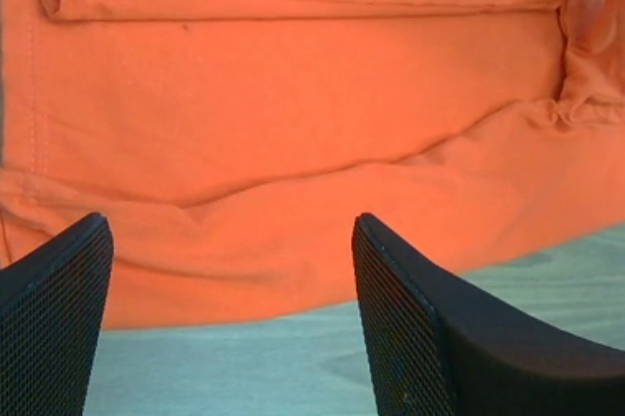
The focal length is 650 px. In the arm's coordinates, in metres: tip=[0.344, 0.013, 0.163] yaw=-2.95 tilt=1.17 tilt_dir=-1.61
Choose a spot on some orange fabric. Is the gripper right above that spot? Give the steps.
Orange fabric: at (271, 40)
Where the gripper would land: (74, 254)
Error right in the image ≈ 0.098 m
Error up in the image ≈ 0.115 m
Image right, in the arm's axes = (cos(yaw), sin(yaw)) = (cos(-2.95), sin(-2.95)) = (-0.982, -0.190)
Image up, in the arm's axes = (-sin(yaw), cos(yaw)) = (0.190, -0.982)
Move = error right × image right + error up × image up = 0.098 × (-0.982, -0.190) + 0.115 × (0.190, -0.982) = (-0.074, -0.132) m
Target = tip + move = (0.344, 0.013) + (-0.074, -0.132) = (0.270, -0.119) m
Length of the move = √((-0.074)² + (-0.132)²) = 0.151 m
Lined up (within 0.02 m)? 0.151 ≥ 0.02, so no
